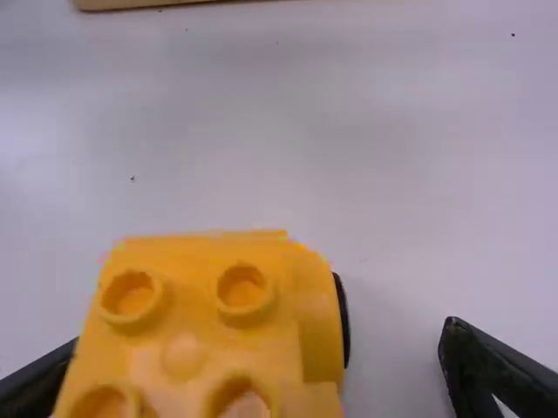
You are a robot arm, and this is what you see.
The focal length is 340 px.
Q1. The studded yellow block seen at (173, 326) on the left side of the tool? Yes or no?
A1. yes

